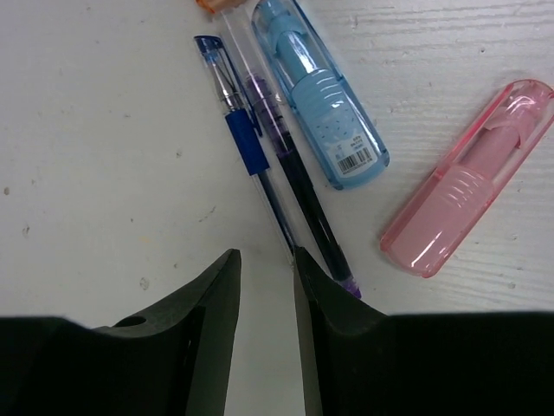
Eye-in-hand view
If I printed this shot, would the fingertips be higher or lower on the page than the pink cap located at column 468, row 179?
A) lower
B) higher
A

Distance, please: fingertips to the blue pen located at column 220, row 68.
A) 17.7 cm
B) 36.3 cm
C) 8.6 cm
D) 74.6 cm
C

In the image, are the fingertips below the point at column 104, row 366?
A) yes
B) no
B

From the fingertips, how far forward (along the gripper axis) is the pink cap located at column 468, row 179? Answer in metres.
0.011 m

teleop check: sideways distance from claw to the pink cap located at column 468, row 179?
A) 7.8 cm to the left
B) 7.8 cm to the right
B

